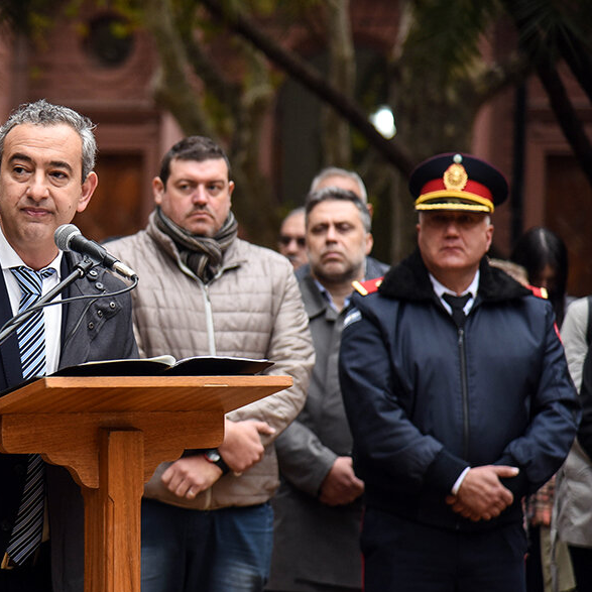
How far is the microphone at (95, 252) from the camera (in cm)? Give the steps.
Opposite edges: (61, 225), (132, 281)
True size across the line of sight ≈ 22.7 cm
Size in the image = sqrt((132 - 61)^2 + (281 - 225)^2) = 90 px
Focal length ≈ 2550 px
Depth = focal length * true size / size in the image = 2550 * 22.7 / 90 = 643.2 cm
